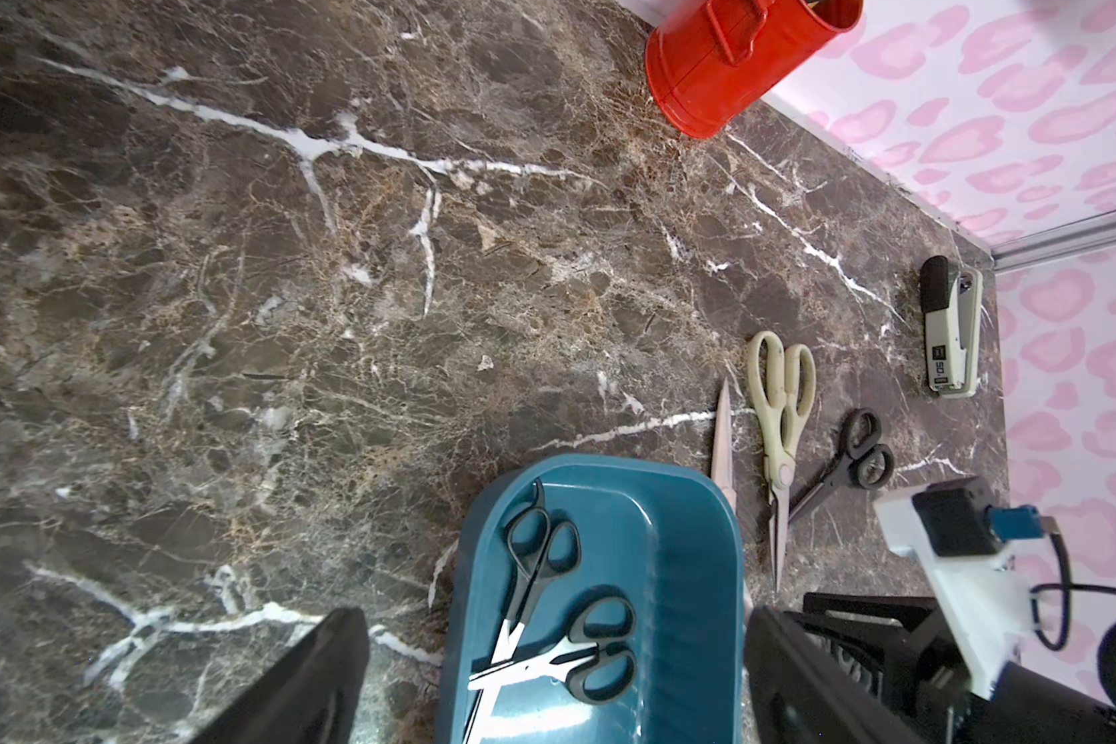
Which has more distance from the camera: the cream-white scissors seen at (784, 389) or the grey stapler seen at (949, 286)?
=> grey stapler
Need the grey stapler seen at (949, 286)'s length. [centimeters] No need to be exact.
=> 14
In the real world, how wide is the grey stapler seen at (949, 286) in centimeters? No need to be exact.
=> 6
